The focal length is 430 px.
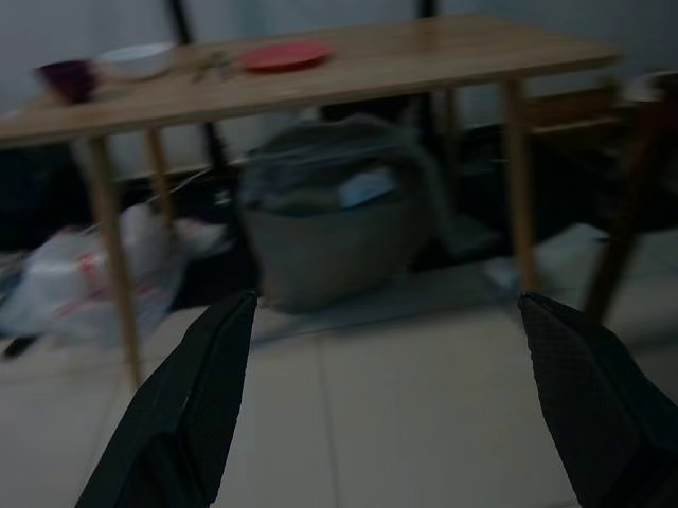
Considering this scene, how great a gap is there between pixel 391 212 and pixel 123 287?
606 millimetres

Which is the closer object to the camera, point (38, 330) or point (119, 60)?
point (119, 60)

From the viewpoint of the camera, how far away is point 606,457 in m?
0.074

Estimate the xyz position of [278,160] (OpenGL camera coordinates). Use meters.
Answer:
(-0.156, 0.225, -1.076)

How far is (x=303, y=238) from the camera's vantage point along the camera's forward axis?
1.002 meters

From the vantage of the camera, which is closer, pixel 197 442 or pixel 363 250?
pixel 197 442

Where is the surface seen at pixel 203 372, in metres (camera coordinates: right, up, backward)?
(-0.024, -0.022, -0.077)

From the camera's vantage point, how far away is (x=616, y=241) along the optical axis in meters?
0.782

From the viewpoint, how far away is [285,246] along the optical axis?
1035mm

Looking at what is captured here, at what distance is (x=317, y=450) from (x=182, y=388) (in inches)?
35.43

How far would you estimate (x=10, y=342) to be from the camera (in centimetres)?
121.6

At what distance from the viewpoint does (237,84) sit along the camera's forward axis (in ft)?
2.554

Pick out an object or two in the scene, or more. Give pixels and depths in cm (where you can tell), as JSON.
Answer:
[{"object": "white bowl", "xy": [137, 57], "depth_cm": 84.2}, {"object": "dark purple cup", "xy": [67, 77], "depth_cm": 74.8}, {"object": "grey soft basket", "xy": [339, 229], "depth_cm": 97.7}, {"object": "red plate", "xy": [284, 55], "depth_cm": 86.5}, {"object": "wooden table", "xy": [350, 65]}]

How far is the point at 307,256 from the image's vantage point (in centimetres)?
103.4

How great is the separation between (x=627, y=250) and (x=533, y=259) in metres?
0.192

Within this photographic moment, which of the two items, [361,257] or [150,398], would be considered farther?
[361,257]

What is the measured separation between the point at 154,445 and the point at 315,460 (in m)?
0.895

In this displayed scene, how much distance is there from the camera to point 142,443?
6.4cm
